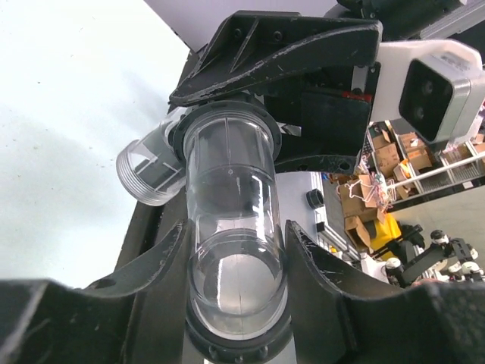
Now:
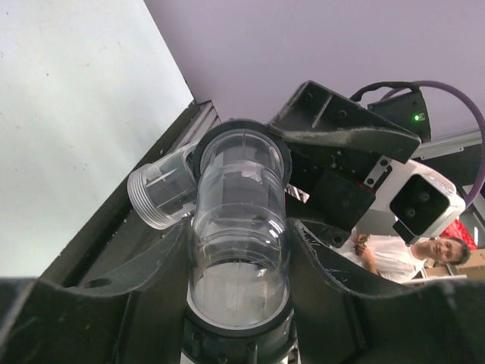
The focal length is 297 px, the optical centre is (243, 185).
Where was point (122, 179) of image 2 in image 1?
hidden
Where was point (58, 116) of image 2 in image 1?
[68, 121]
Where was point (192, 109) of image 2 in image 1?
[192, 60]
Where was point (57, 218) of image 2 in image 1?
[106, 219]
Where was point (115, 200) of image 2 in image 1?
hidden
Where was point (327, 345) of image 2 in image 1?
on the gripper
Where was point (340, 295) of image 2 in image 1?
on the gripper
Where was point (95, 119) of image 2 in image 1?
[103, 110]
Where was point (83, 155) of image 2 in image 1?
[106, 151]
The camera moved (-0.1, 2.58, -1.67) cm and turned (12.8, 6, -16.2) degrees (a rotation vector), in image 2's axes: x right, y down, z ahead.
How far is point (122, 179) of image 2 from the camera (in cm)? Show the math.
Match in image 1: hidden, so can't triangulate
Depth: about 45.5 cm
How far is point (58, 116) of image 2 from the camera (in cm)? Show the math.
Match in image 1: (68, 121)
Lens distortion: small
Without the rotation = (68, 121) rotated by (-12.8, -6, 16.2) degrees = (49, 134)
Parallax in y = 134 - 116 = 18 px
Pixels from centre = 134 - 185 = -51 px
Depth = (focal length * move down - pixels from centre * move ahead) / parallax = (297 * 2.58 - (-51) * (-1.67)) / 18 = (766.26 - 85.17) / 18 = 681.09 / 18 = 37.8 cm
